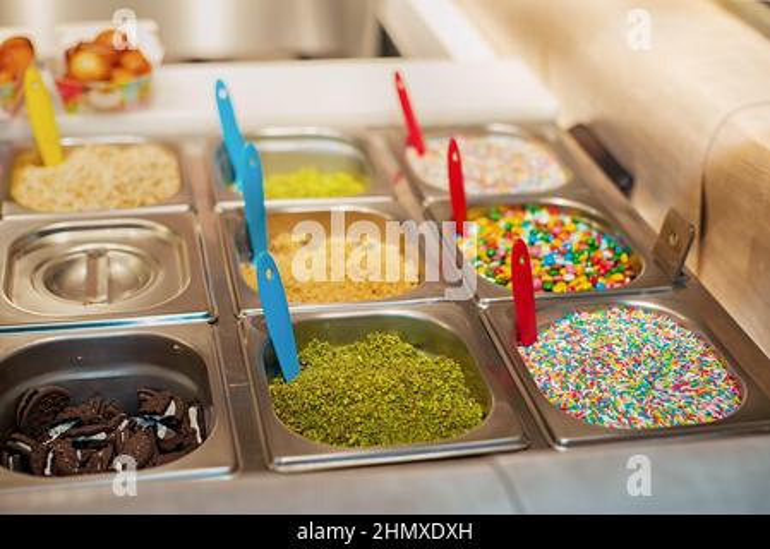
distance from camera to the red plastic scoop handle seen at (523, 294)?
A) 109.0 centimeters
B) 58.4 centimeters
A
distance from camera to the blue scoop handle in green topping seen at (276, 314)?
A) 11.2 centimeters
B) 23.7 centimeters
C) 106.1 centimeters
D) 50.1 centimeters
C
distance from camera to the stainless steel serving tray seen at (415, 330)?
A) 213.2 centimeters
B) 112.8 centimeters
B
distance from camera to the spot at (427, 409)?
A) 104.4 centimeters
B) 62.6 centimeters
A
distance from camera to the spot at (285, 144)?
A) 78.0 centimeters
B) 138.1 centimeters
B
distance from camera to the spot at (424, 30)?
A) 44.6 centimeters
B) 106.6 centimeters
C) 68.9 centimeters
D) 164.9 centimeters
D
